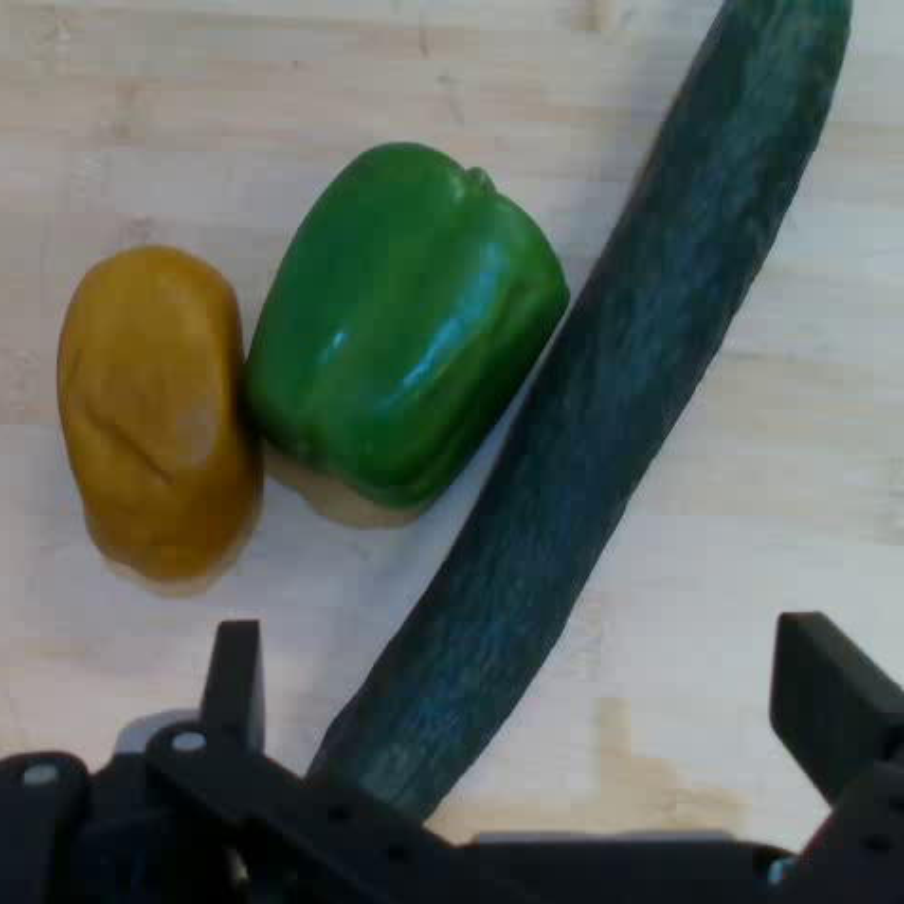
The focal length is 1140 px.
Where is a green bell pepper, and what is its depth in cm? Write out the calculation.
Position in the image: (417, 302)
Endpoints: (316, 468), (486, 177)
Size in the image = √((486 - 316)² + (468 - 177)²) = 337 px
True size ≈ 8.2 cm
Depth = focal length × true size / size in the image = 1140 × 8.2 / 337 = 27.7 cm
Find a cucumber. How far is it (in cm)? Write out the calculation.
Position in the image: (624, 368)
Endpoints: (544, 366), (667, 433)
Size in the image = √((667 - 544)² + (433 - 366)²) = 140 px
True size ≈ 3.5 cm
Depth = focal length × true size / size in the image = 1140 × 3.5 / 140 = 28.5 cm
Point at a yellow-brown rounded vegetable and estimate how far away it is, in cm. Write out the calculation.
Position in the image: (165, 453)
Endpoints: (132, 251), (182, 578)
Size in the image = √((182 - 132)² + (578 - 251)²) = 331 px
True size ≈ 8.6 cm
Depth = focal length × true size / size in the image = 1140 × 8.6 / 331 = 29.6 cm
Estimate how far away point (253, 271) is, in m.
0.346
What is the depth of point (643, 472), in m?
0.297
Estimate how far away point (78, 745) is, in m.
0.327
